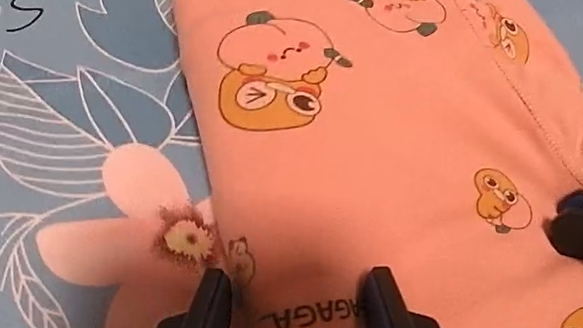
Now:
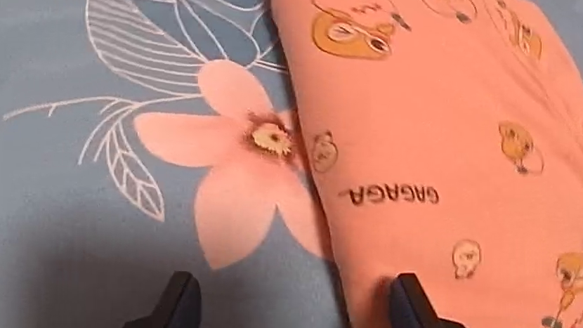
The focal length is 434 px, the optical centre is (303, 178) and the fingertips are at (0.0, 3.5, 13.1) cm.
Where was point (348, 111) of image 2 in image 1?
[266, 205]
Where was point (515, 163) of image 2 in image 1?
[493, 223]
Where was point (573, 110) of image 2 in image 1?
[570, 127]
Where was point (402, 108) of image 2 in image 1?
[332, 183]
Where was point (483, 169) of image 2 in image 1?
[451, 242]
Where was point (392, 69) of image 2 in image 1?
[323, 132]
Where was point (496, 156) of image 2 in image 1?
[468, 221]
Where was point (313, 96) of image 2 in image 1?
[224, 188]
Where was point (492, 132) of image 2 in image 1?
[462, 188]
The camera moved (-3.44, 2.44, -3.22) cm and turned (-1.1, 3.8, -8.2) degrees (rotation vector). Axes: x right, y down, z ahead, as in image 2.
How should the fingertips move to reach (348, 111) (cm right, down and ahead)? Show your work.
In image 1: (266, 205)
Lens distortion: small
With the camera's turn undone = (266, 205) rotated by (1.1, -3.8, 8.2) degrees = (234, 189)
Shift in x = 234 - 348 = -114 px
Pixels from centre = 234 - 303 = -69 px
Depth = (focal length * move right - pixels from centre * move ahead) / shift = (434 * (-3.44) - (-69) * (-3.22)) / (-114) = (-1492.96 - 222.18) / (-114) = -1715.14 / (-114) = 15.0 cm
Right of the camera = (x - centre x) * depth / focal length = (348 - 303) * 15.0 / 434 = 1.6 cm
Down from the camera = (y - centre y) * depth / focal length = (111 - 178) * 15.0 / 434 = -2.3 cm
Offset = (right, down, depth) - fingertips = (1.6, -2.3, 15.0) - (0.0, 3.5, 13.1) = (1.6, -5.8, 1.9) cm
Would closing now pinch that exact spot? no
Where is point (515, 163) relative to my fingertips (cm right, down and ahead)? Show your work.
In image 1: (493, 223)
Lens distortion: too large to triangulate
Depth ~ 16.0 cm
Right of the camera ~ 8.5 cm
Down from the camera ~ -0.6 cm
Offset = (right, down, depth) - fingertips = (8.5, -0.6, 16.0) - (0.0, 3.5, 13.1) = (8.5, -4.1, 2.9) cm
Would closing now pinch that exact spot? no
